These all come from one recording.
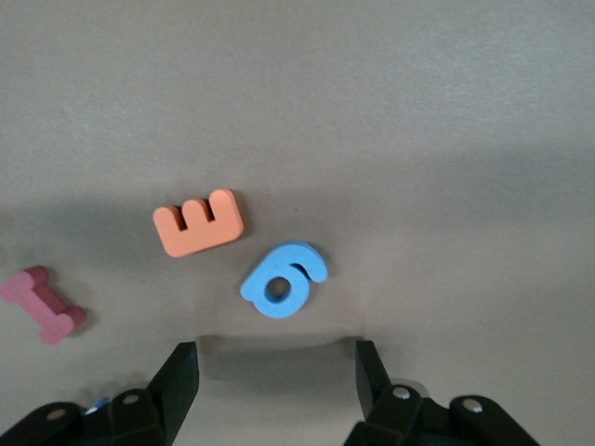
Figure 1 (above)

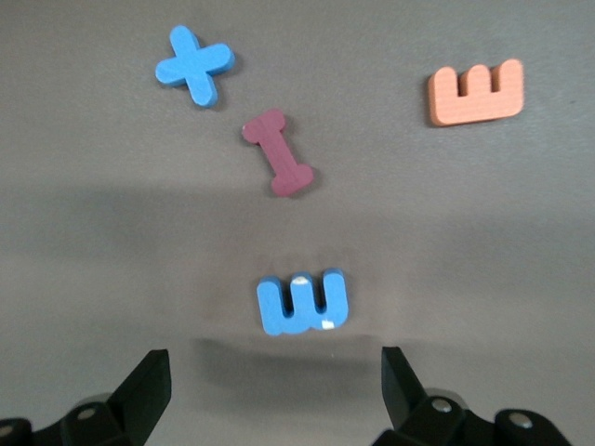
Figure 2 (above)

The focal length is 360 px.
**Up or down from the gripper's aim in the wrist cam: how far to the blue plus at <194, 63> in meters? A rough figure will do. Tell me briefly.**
Approximately 0.12 m up.

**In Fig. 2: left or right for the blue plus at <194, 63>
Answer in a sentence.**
For the blue plus at <194, 63>, it's left.

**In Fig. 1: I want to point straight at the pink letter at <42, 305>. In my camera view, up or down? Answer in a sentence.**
Move up in the image.

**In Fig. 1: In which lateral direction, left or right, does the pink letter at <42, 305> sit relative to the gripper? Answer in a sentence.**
Pretty sure it's left.

